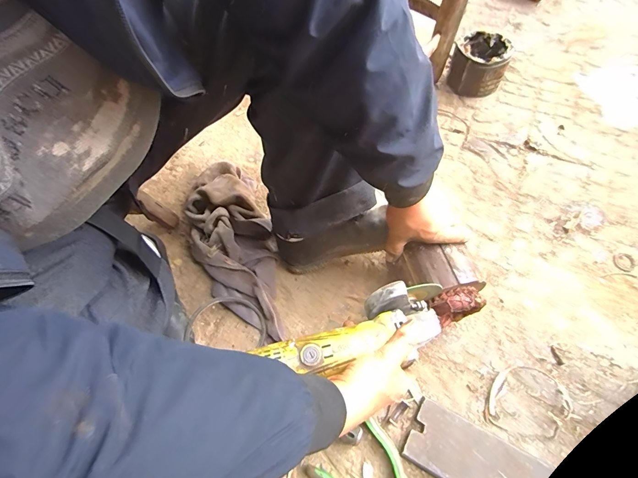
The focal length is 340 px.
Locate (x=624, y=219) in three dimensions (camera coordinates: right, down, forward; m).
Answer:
(0.577, -0.037, 0.642)

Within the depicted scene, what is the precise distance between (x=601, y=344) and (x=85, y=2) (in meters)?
0.734

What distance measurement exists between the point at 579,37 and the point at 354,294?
0.930 meters

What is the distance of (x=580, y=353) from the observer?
21.30 inches

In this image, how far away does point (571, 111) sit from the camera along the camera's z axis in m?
0.771

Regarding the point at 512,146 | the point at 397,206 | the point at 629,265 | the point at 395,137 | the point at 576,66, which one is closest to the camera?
the point at 395,137

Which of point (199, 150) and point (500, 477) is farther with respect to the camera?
point (199, 150)

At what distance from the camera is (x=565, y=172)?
69.4 centimetres

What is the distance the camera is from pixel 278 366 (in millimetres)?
316

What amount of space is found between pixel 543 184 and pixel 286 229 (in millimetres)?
537

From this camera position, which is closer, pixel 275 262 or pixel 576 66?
pixel 275 262

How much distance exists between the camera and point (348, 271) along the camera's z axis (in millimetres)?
629

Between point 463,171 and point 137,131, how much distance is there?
630 mm

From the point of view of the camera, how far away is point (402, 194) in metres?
0.391

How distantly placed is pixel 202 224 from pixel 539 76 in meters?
0.876

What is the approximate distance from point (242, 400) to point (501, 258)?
54.5cm

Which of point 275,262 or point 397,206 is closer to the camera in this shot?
point 397,206

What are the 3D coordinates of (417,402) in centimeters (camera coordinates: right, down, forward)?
(15.0, 25.0, 51.8)

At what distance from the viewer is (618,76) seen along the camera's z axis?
0.817 meters

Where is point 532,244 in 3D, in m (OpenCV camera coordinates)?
(0.398, 0.010, 0.635)

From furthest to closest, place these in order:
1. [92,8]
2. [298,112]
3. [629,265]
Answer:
[629,265] → [298,112] → [92,8]

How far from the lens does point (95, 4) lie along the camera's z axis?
153 millimetres

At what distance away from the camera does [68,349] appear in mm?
200
